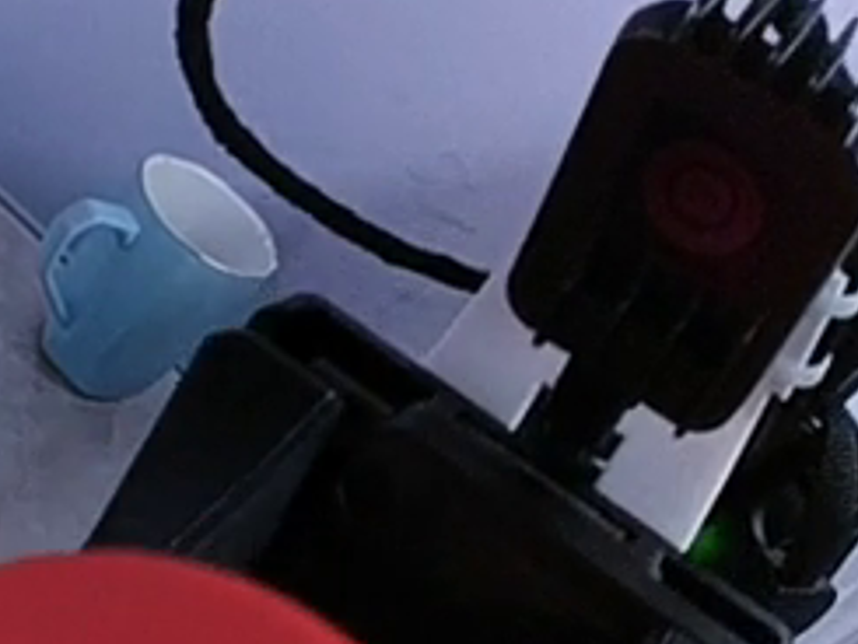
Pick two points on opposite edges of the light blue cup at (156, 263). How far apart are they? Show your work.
Real size ≈ 12.6 cm
Edges: (42, 346), (244, 200)
Size in the image = √((244 - 42)² + (346 - 200)²) = 249 px
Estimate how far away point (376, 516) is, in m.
0.173
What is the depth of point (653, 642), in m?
0.151
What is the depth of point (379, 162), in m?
0.715
